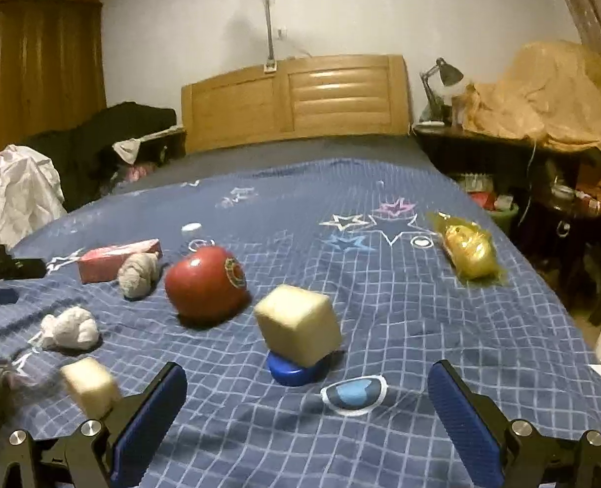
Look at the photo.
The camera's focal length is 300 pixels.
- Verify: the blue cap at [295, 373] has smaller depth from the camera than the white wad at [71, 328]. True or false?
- True
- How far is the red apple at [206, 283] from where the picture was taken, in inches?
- 10.2 in, roughly.
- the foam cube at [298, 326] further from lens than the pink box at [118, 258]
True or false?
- False
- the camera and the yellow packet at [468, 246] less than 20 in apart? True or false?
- True
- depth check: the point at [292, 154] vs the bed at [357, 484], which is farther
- The point at [292, 154] is more distant.
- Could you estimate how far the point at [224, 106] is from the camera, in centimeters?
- That's 187.7 cm.
